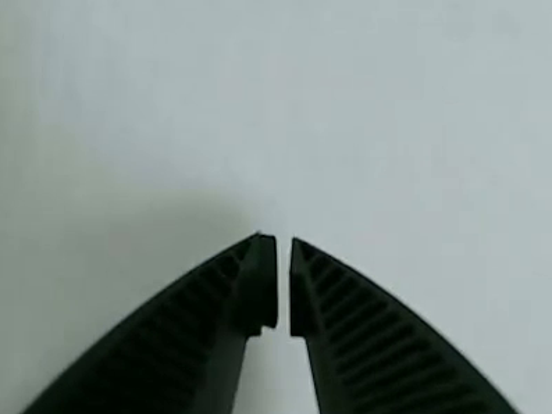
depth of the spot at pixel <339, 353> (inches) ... 4
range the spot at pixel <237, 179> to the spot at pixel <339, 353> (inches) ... 3
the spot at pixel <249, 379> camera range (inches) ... 7
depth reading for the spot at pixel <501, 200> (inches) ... 7
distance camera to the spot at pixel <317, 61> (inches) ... 7
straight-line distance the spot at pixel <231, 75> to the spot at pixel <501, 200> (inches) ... 3
